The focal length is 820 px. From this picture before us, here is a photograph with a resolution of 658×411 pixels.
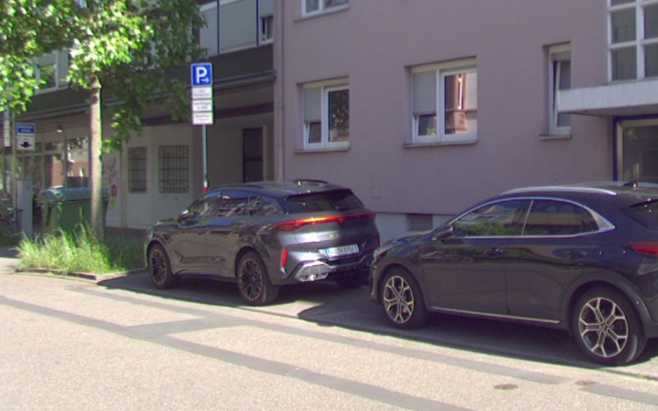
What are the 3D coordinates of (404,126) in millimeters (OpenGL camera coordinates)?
(1420, 1418, -14952)

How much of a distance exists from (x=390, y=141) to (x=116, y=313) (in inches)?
251

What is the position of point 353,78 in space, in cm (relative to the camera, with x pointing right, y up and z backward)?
(51, 245, -1604)

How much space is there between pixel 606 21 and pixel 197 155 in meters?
17.7

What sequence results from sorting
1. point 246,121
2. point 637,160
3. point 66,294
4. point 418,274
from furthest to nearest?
point 246,121 > point 66,294 > point 637,160 > point 418,274

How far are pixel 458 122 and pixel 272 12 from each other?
15.7 ft

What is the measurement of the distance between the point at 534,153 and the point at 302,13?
23.2 ft

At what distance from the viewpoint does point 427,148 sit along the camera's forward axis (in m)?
14.4

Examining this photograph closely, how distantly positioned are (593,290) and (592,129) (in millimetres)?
5235

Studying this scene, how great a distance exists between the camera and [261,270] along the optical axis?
35.4 ft

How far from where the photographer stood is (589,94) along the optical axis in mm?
10527

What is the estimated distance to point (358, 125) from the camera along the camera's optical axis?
52.4 feet

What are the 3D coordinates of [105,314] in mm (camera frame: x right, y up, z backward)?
(-2748, -1321, -10807)

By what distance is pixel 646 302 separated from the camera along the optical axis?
6366mm

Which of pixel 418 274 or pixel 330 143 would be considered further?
pixel 330 143

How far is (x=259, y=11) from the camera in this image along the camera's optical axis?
73.4ft

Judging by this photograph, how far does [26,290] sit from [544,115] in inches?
345

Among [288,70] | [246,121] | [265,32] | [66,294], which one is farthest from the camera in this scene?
[246,121]

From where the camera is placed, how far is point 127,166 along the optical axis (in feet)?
93.4

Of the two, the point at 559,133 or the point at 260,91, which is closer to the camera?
the point at 559,133

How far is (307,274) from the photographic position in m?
10.6

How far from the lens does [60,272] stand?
1590cm
